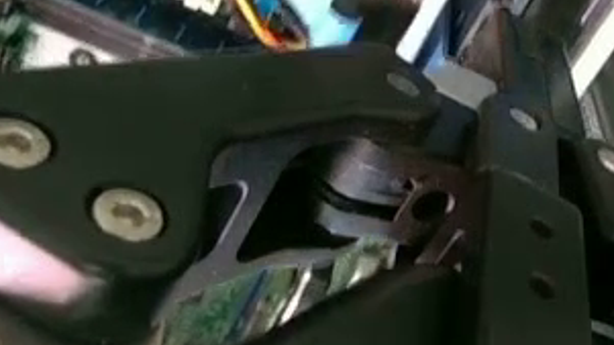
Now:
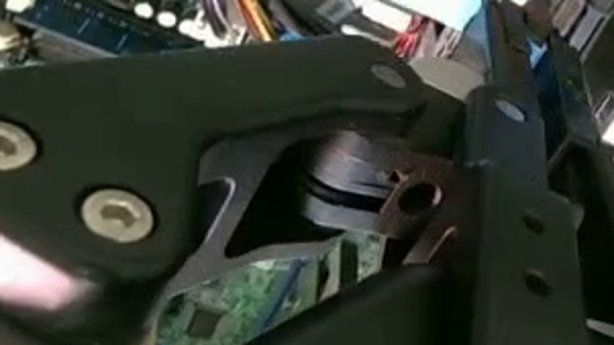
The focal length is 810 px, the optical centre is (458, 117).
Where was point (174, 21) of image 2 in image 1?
out of view
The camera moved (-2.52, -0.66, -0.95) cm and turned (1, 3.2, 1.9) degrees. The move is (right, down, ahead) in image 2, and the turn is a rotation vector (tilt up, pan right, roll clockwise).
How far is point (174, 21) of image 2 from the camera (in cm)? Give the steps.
Same point in image 1: out of view, so can't triangulate
Depth by eye ≈ 31.9 cm
